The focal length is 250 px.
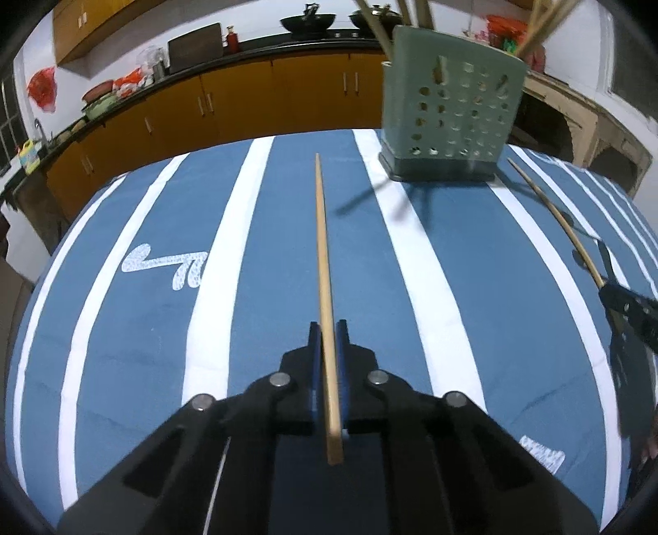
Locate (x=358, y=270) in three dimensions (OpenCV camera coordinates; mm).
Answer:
(19, 2, 158)

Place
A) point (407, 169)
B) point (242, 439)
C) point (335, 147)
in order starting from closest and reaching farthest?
point (242, 439) < point (407, 169) < point (335, 147)

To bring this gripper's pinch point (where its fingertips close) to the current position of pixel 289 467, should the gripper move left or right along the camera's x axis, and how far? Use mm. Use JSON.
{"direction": "left", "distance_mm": 17}

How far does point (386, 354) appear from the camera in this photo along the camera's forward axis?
12.3 centimetres

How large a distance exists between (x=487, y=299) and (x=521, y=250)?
0.070 metres

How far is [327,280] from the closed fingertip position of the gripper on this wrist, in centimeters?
3.1

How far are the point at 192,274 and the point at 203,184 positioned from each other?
13.0cm

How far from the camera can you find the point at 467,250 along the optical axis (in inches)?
6.47

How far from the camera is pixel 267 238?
18.0 cm

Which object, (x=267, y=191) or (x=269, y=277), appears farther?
(x=267, y=191)

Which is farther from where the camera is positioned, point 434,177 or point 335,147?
point 335,147

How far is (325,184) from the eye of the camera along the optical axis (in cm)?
22.1

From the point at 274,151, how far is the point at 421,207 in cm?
18.4

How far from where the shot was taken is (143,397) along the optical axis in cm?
10.5

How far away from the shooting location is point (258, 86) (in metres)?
1.001

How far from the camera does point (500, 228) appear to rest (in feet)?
0.588

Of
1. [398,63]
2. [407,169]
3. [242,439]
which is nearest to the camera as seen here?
[242,439]

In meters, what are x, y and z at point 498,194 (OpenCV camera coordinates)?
(0.177, -0.077, 0.211)

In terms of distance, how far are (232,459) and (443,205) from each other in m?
0.220

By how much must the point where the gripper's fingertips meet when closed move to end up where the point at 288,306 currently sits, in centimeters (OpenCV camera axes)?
(-2.3, -1.3, 1.3)

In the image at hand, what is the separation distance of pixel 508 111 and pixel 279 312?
0.874 ft

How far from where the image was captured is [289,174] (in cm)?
23.7

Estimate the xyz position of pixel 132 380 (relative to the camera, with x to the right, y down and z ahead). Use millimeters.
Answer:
(-123, 70, 111)

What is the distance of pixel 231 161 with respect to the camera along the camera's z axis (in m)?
0.267

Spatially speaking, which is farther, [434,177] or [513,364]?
[434,177]

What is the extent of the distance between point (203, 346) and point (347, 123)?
1378 millimetres

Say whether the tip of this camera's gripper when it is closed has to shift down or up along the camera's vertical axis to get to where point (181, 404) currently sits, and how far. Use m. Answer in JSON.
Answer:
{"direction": "down", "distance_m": 0.039}
